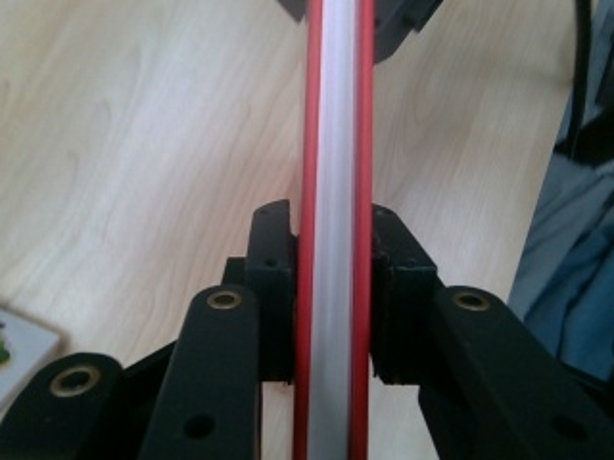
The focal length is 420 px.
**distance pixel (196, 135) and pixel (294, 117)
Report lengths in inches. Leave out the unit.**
3.0

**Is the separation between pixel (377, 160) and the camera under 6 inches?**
no

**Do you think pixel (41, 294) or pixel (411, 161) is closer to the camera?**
pixel (41, 294)

